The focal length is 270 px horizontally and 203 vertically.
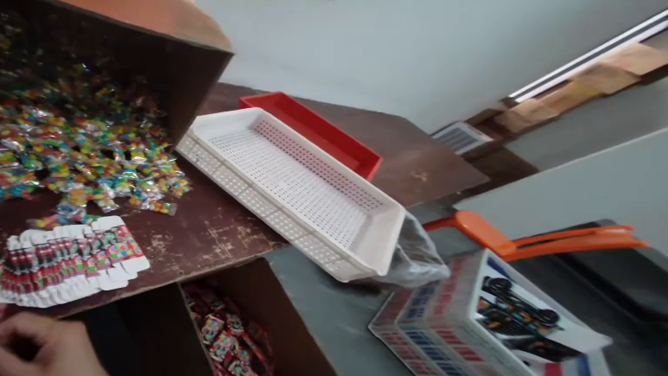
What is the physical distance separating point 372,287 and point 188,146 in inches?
63.58

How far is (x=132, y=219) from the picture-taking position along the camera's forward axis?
1.277 ft

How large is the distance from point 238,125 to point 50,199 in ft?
2.015

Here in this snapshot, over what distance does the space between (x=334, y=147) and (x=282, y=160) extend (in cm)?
39.0

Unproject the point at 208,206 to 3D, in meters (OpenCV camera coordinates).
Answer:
(-0.245, 0.050, 0.542)

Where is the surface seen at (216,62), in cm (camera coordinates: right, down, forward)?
(-18.0, -28.3, 43.9)

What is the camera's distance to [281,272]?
1480 mm

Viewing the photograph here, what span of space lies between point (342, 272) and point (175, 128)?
0.561 metres

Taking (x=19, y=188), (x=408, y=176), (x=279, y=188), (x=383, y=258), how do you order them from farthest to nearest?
(x=408, y=176) > (x=279, y=188) > (x=383, y=258) > (x=19, y=188)

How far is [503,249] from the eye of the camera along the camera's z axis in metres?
2.230

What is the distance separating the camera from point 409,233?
5.700 feet

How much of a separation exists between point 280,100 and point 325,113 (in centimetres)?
49.5

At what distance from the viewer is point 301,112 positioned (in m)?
1.264

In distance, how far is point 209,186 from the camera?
59.0 cm

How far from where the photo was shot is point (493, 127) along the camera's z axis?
189.16 inches

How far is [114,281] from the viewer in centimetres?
29.0

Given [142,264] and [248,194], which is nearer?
[142,264]

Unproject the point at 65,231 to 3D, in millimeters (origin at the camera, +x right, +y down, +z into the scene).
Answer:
(-367, 83, 273)

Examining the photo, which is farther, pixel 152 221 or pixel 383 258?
pixel 383 258

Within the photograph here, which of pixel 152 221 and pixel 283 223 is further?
pixel 283 223

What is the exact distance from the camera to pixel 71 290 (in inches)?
9.08

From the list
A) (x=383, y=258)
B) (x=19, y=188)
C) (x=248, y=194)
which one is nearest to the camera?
(x=19, y=188)

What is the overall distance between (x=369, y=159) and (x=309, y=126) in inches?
11.55
